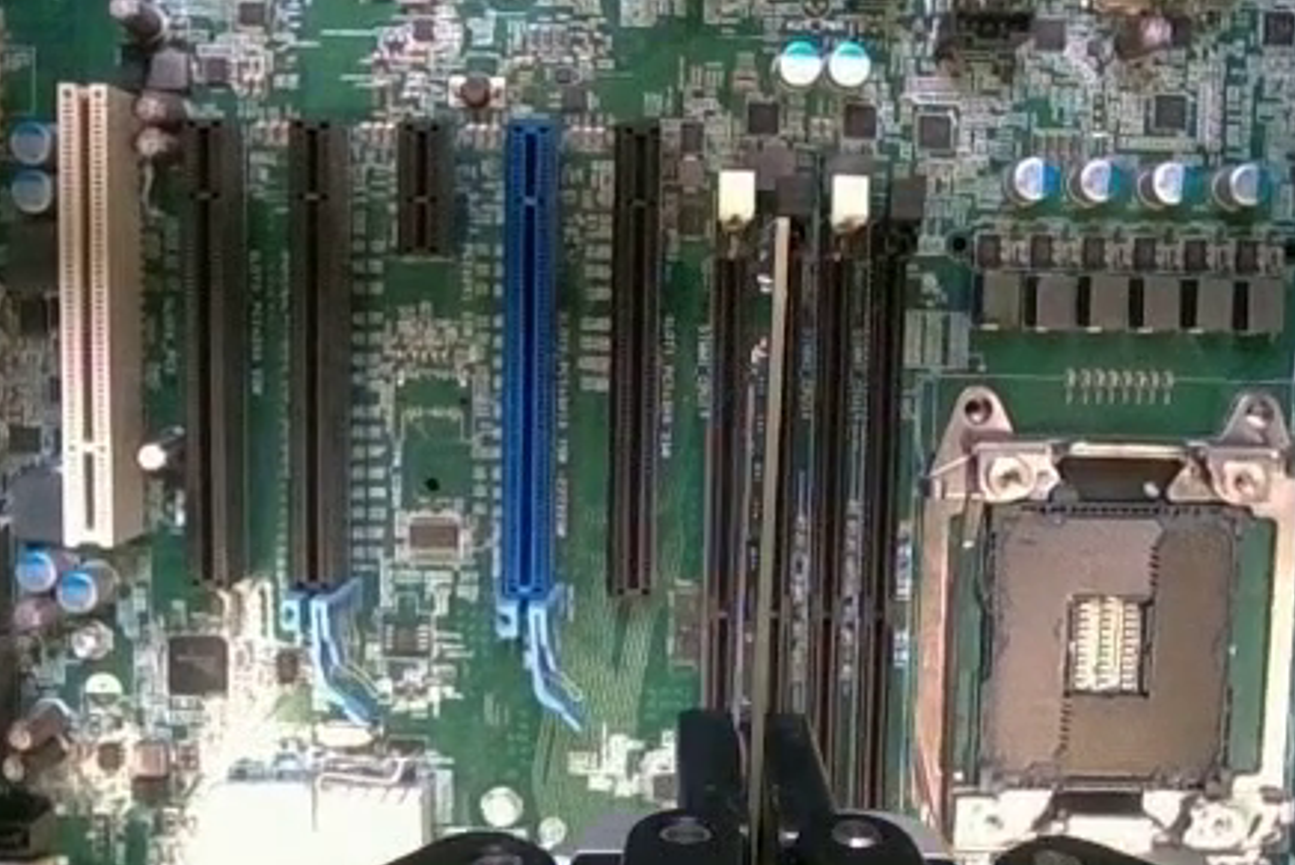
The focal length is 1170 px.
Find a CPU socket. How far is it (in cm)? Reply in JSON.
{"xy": [1112, 631], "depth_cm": 23.3}
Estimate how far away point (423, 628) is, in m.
0.233
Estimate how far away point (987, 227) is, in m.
0.228
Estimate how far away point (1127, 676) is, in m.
0.233
